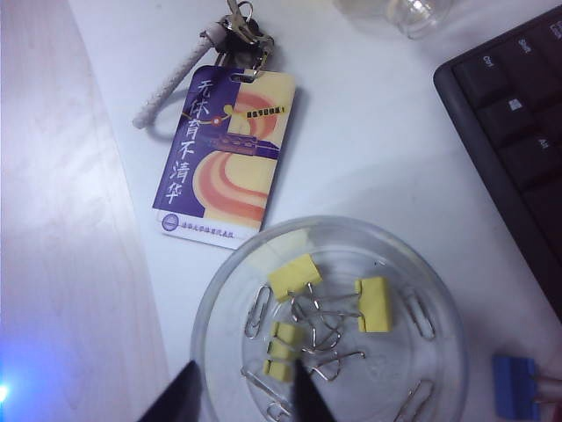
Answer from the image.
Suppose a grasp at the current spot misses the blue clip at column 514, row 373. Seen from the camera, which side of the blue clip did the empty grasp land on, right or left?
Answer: left
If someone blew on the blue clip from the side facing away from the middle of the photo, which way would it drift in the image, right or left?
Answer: left
